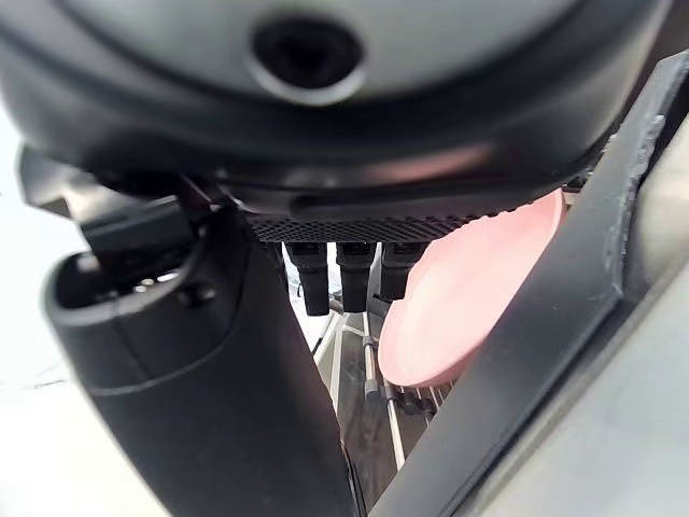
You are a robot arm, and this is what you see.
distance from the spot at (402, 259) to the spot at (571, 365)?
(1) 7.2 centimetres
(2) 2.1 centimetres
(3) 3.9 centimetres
1
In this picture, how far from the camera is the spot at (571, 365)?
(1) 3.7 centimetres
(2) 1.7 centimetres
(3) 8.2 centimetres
3
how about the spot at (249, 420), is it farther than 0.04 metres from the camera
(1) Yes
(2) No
1
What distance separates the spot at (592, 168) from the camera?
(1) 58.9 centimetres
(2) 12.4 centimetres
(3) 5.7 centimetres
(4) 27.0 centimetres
2
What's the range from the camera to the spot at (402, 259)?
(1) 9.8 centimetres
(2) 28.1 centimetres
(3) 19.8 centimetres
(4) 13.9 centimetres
4
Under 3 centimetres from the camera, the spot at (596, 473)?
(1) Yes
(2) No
2
